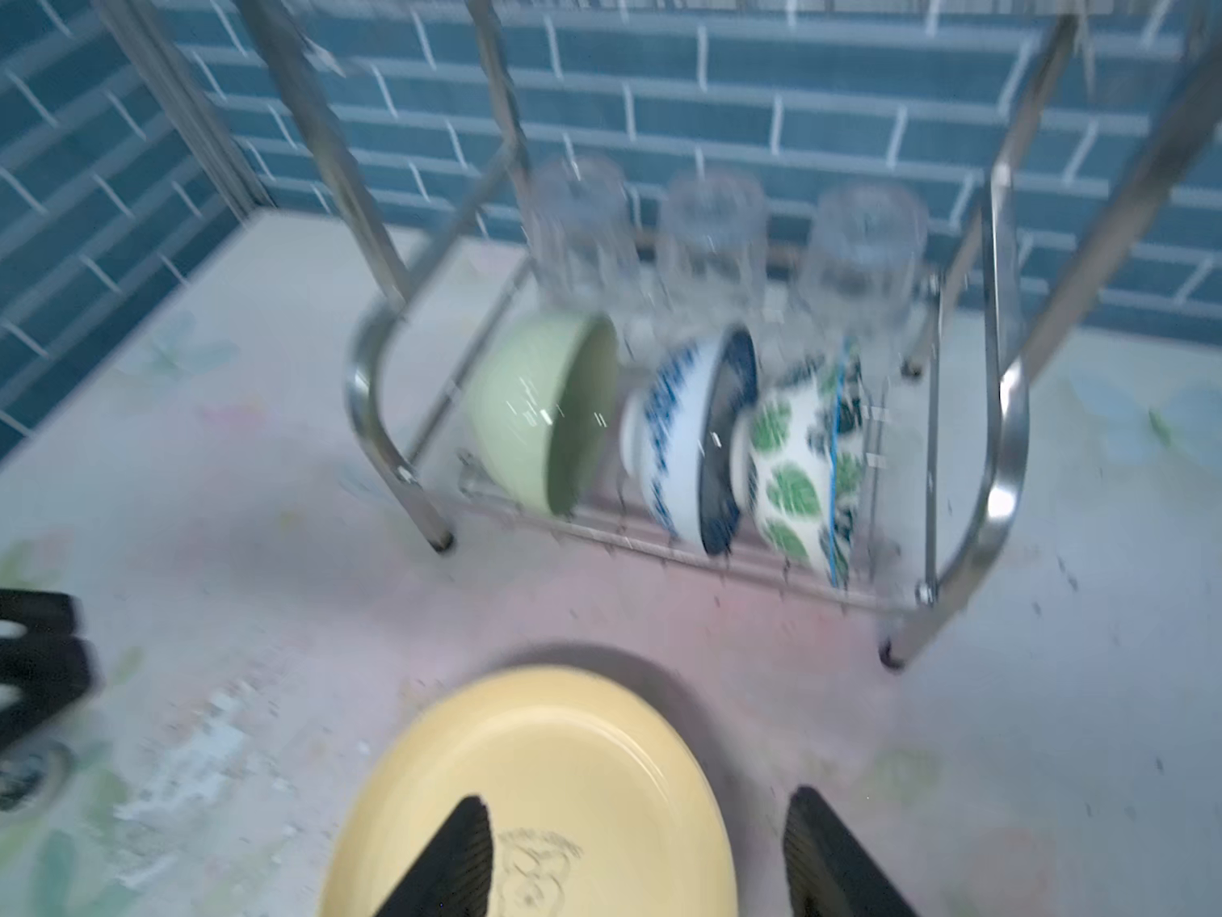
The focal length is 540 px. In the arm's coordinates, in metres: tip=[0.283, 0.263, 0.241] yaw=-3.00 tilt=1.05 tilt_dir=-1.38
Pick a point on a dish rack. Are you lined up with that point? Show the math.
Dish rack: at (1023, 341)
Spot straight below the gripper: (665, 865)
Gap right in the picture ≈ 0.163 m
Gap up in the picture ≈ 0.171 m
Picture right, in the arm's axes = (cos(yaw), sin(yaw)) = (cos(-3.00), sin(-3.00)) = (-0.990, -0.141)
Picture up, in the arm's axes = (-sin(yaw), cos(yaw)) = (0.141, -0.990)
Move = gap right · picture right + gap up · picture up = 0.163 · (-0.990, -0.141) + 0.171 · (0.141, -0.990) = (-0.137, -0.192) m
Target = tip + move = (0.283, 0.263) + (-0.137, -0.192) = (0.146, 0.071) m
Length of the move = √((-0.137)² + (-0.192)²) = 0.236 m
Lined up (within 0.02 m)? 0.236 ≥ 0.02, so no
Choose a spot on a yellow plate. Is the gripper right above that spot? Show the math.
Yellow plate: at (614, 873)
Spot straight below the gripper: (665, 865)
Gap right in the picture ≈ -0.027 m
Gap up in the picture ≈ -0.003 m
Picture right, in the arm's axes = (cos(yaw), sin(yaw)) = (cos(-3.00), sin(-3.00)) = (-0.990, -0.141)
Picture up, in the arm's axes = (-sin(yaw), cos(yaw)) = (0.141, -0.990)
Move = gap right · picture right + gap up · picture up = -0.027 · (-0.990, -0.141) + (-0.003) · (0.141, -0.990) = (0.026, 0.007) m
Target = tip + move = (0.283, 0.263) + (0.026, 0.007) = (0.309, 0.270) m
Length of the move = √(0.026² + 0.007²) = 0.027 m
Lined up (within 0.02 m)? 0.027 ≥ 0.02, so no
